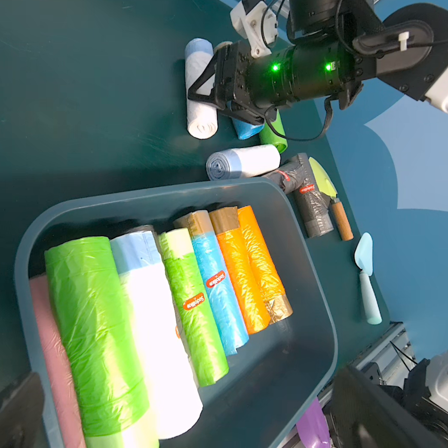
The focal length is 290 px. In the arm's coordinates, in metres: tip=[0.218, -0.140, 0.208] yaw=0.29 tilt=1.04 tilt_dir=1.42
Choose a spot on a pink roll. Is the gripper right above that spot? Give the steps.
Pink roll: at (52, 347)
Going straight down, the gripper lands at: (70, 363)
Offset right in the image ≈ -0.006 m
Offset up in the image ≈ 0.009 m
Image right, in the arm's axes = (cos(yaw), sin(yaw)) = (cos(0.29), sin(0.29)) = (0.958, 0.286)
Image up, in the arm's axes = (-sin(yaw), cos(yaw)) = (-0.286, 0.958)
Move = offset right × image right + offset up × image up = -0.006 × (0.958, 0.286) + 0.009 × (-0.286, 0.958) = (-0.008, 0.007) m
Goal = tip + move = (0.218, -0.140) + (-0.008, 0.007) = (0.210, -0.133) m
Length of the move = √((-0.008)² + 0.007²) = 0.011 m
Lined up (within 0.02 m)? 0.011 < 0.02, so yes
